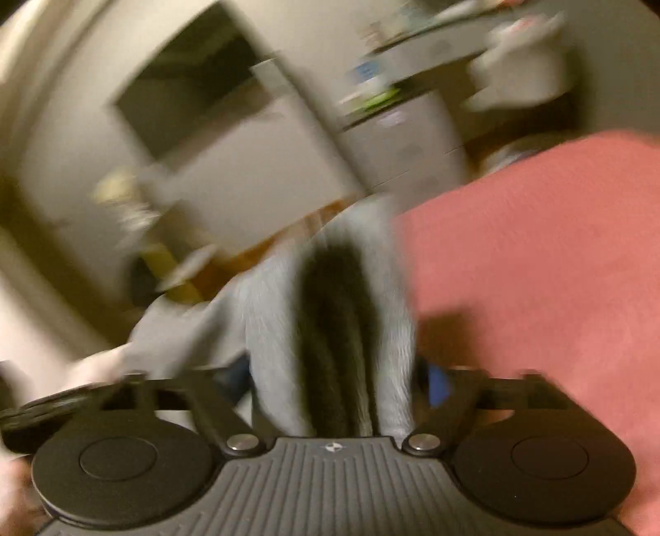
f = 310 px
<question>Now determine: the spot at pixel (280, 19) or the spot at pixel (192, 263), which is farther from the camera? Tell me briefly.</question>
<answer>The spot at pixel (192, 263).</answer>
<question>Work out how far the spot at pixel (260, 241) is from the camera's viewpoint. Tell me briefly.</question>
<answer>That's 2097 mm.</answer>
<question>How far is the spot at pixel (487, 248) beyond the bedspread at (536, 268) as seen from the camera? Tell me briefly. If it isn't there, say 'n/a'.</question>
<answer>Just about 66 mm.</answer>
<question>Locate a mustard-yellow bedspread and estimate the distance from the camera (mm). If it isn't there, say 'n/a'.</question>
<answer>n/a</answer>
